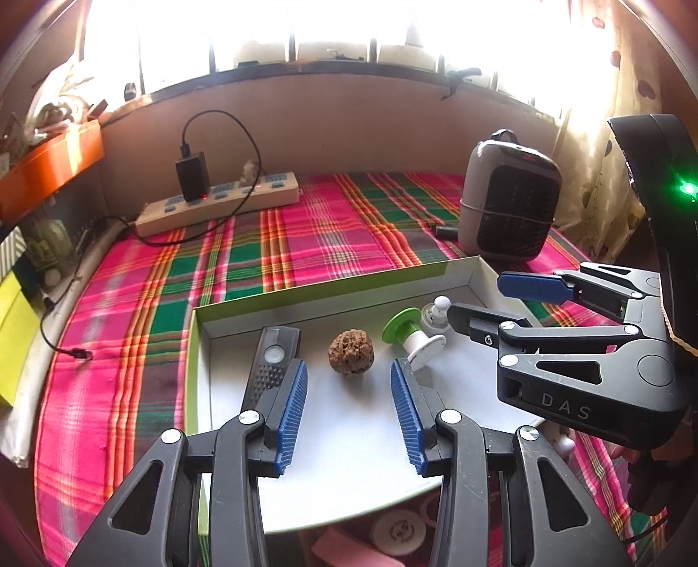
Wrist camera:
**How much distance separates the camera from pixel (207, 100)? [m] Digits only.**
0.307

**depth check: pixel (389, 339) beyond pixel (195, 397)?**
yes

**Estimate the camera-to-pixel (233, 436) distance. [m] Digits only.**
0.066

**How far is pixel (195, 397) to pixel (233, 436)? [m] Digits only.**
0.085

